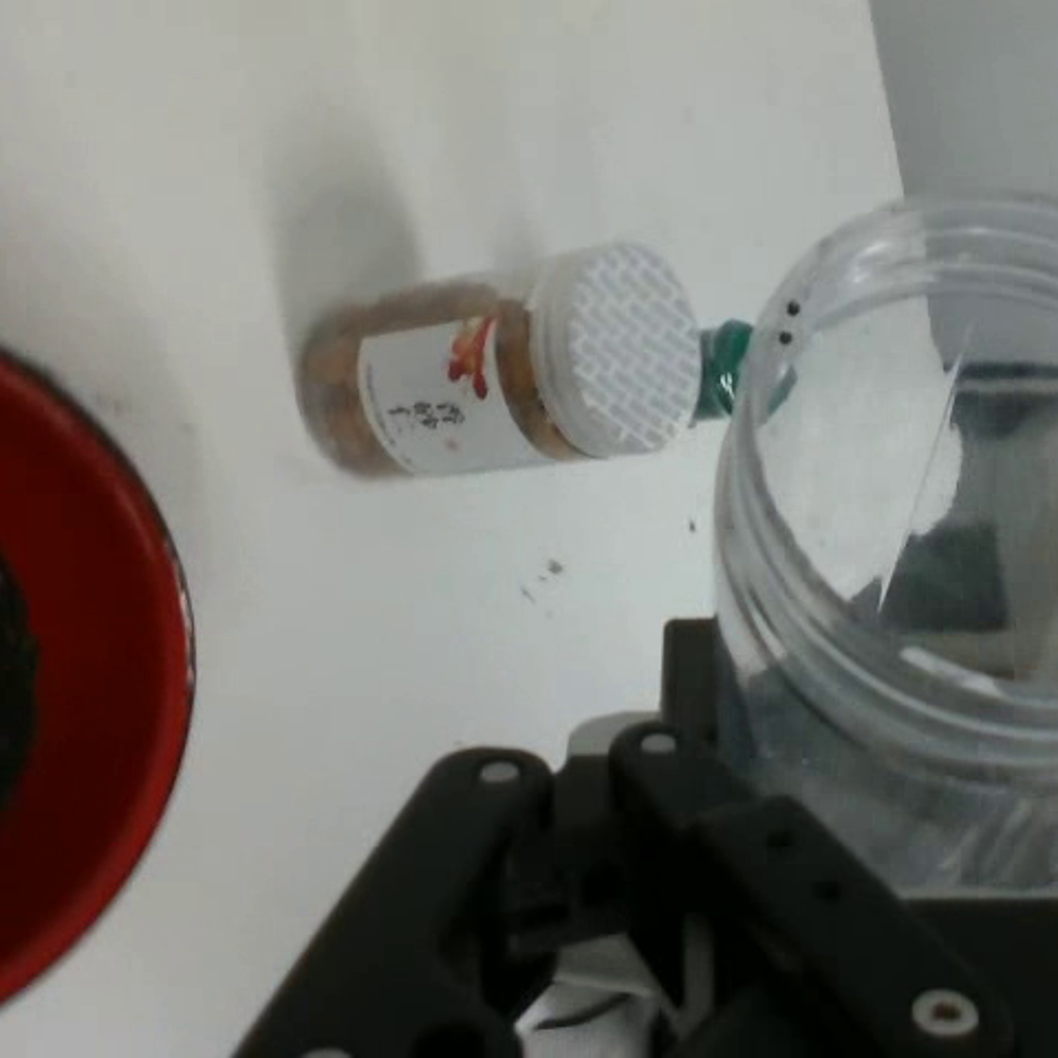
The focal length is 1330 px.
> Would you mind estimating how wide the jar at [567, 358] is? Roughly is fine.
0.06 m.
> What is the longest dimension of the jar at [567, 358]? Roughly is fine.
0.13 m.
